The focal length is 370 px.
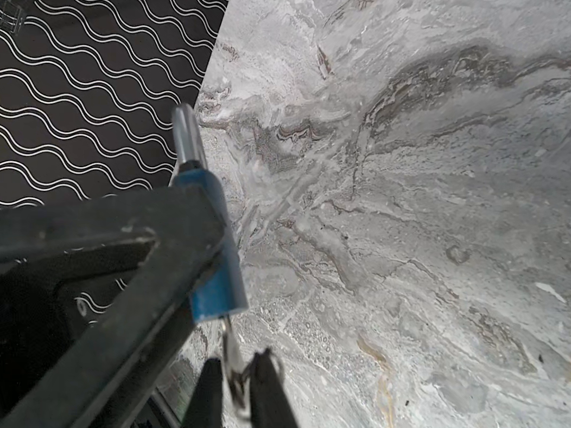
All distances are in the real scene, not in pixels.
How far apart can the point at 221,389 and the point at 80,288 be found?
70 millimetres

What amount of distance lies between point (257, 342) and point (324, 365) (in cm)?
8.2

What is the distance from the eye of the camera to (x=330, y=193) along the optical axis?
357 millimetres

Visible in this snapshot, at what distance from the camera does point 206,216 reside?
84 millimetres

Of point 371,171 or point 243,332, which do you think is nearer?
point 371,171

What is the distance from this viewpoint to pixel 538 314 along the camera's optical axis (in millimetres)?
234

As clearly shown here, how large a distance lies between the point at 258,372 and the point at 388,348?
221mm

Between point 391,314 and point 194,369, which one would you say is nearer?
point 391,314

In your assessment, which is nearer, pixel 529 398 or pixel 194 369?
pixel 529 398

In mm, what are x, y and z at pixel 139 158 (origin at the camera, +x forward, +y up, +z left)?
(627, 96, 268)

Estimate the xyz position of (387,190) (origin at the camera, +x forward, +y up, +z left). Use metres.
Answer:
(0.316, 0.020, -0.082)

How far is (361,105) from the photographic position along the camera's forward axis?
1.163 feet

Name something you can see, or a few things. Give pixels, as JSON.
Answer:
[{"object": "small silver key", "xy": [234, 348]}]

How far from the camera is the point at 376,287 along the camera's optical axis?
303 millimetres

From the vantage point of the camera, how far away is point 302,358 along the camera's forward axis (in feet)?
1.099

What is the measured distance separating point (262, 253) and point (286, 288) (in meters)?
0.051

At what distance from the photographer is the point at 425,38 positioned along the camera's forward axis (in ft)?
1.061

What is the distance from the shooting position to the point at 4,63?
46.3cm
